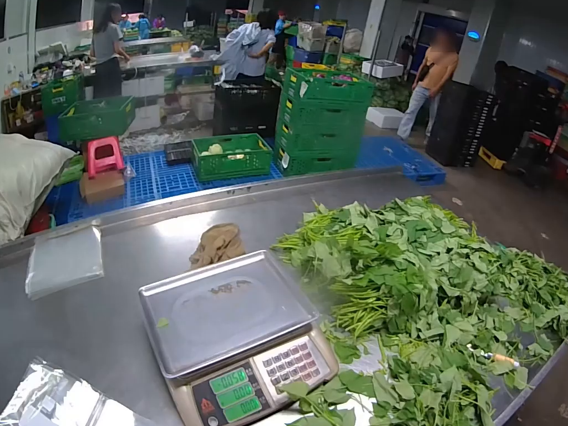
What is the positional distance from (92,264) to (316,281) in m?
0.626

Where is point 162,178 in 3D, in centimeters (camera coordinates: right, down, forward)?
(-95.0, -27.9, 253.1)

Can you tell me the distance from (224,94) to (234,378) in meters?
2.953

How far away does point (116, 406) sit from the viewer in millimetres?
527

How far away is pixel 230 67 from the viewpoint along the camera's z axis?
3359 millimetres

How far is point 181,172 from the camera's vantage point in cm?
264.6

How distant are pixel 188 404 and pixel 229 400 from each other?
7.9 cm

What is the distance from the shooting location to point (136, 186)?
241.0 centimetres

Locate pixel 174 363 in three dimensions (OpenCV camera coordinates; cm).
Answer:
(-20.8, 25.8, 55.1)

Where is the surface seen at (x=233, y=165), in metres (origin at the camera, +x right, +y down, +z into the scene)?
(-0.373, -0.348, 2.491)

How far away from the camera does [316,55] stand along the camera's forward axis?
19.197 ft

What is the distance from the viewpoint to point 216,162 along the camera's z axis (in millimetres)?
2448

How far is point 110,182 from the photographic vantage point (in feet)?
7.506

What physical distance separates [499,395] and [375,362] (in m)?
0.337

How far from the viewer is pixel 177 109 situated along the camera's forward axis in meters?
4.060

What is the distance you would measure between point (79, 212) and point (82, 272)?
5.029ft

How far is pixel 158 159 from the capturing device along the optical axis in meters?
2.809

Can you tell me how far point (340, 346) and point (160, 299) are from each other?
1.354ft
